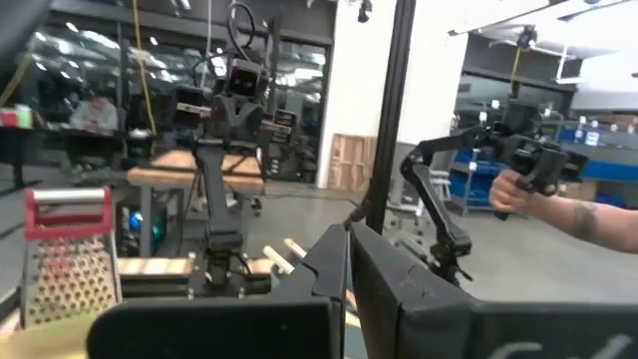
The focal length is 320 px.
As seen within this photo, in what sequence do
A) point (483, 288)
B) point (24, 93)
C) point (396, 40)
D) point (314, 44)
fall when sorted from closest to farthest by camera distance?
point (396, 40)
point (483, 288)
point (24, 93)
point (314, 44)

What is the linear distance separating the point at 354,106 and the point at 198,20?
2.448 meters

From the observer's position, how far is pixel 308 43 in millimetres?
4850

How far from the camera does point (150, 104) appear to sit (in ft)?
13.607

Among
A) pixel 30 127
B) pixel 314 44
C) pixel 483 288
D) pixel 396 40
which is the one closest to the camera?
pixel 396 40

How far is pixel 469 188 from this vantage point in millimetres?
4779

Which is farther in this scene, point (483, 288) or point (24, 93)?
point (24, 93)

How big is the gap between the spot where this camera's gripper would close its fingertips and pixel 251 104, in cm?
41.6

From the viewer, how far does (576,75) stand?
193.87 inches

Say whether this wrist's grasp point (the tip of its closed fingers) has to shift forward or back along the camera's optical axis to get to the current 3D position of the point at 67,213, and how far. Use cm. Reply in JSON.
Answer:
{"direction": "forward", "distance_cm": 41.0}

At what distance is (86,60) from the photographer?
390.9cm

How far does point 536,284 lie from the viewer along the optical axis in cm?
296.3

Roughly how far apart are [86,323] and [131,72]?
4.385m

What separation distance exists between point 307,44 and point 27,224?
4871mm

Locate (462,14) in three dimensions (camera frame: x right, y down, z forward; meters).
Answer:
(1.569, -1.871, 3.561)

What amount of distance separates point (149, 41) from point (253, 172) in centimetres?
306.6

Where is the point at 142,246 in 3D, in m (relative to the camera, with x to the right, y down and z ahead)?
(-1.146, 0.411, 2.054)

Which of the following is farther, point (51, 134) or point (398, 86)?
point (51, 134)

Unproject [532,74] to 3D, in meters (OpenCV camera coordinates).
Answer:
(3.318, -1.696, 5.007)

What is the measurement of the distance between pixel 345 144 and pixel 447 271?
14.563 feet

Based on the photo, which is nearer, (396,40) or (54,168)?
(396,40)

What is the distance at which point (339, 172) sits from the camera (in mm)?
5316

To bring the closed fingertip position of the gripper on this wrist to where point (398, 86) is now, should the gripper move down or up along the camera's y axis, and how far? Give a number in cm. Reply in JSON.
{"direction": "up", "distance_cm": 24.1}

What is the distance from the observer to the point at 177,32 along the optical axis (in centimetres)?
415.1

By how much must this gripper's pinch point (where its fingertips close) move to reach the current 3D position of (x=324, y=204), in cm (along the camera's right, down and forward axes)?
(3.7, 29.2, 440.9)

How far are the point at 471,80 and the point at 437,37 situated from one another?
1.289m

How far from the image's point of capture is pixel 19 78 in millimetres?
3766
